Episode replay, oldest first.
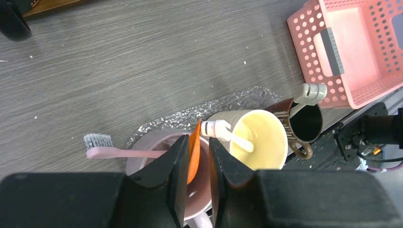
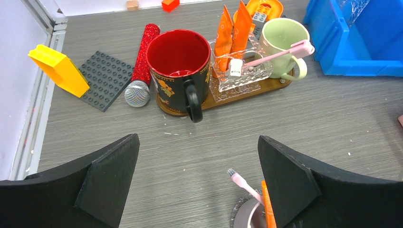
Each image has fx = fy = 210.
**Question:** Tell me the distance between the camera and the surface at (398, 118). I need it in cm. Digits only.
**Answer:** 41.7

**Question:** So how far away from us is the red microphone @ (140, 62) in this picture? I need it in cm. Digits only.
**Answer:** 45.1

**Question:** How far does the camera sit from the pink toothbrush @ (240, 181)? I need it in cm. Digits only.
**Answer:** 22.6

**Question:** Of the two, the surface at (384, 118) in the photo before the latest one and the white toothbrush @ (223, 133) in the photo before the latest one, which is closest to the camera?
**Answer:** white toothbrush @ (223, 133) in the photo before the latest one

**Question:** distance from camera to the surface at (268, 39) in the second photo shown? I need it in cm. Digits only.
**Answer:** 42.6

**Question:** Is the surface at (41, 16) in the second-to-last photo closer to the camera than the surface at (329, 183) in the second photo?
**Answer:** No.

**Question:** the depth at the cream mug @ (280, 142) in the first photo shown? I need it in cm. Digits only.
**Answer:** 27.5

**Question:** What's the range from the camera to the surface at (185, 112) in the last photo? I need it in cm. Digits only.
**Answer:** 40.0

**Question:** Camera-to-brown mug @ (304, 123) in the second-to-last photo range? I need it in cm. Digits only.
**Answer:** 31.6

